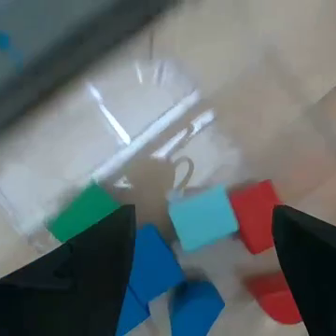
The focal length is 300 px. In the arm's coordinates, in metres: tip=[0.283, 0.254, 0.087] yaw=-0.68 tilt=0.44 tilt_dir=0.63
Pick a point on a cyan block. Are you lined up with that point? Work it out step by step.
Cyan block: at (202, 219)
Where the gripper would land: (177, 212)
Offset right in the picture ≈ 0.016 m
Offset up in the picture ≈ -0.005 m
Picture right, in the arm's axes = (cos(yaw), sin(yaw)) = (cos(-0.68), sin(-0.68)) = (0.778, -0.629)
Picture up, in the arm's axes = (-sin(yaw), cos(yaw)) = (0.629, 0.778)
Move = offset right · picture right + offset up · picture up = 0.016 · (0.778, -0.629) + (-0.005) · (0.629, 0.778) = (0.009, -0.014) m
Target = tip + move = (0.283, 0.254) + (0.009, -0.014) = (0.292, 0.240) m
Length of the move = √(0.009² + (-0.014)²) = 0.017 m
Lined up (within 0.02 m)? 0.017 < 0.02, so yes
